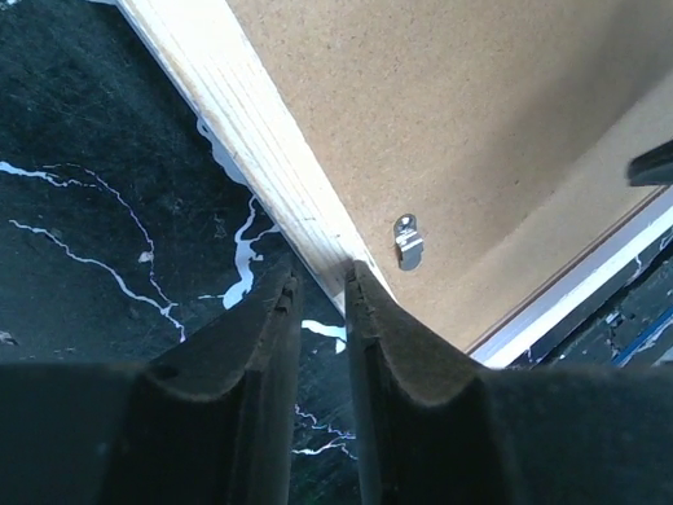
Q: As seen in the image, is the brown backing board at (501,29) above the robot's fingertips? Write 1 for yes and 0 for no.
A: 1.
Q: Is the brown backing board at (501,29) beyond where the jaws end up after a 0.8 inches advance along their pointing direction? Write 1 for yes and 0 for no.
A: 1
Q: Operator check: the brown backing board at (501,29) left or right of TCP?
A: From what I can see, right.
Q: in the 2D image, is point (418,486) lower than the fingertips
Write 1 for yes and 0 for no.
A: 1.
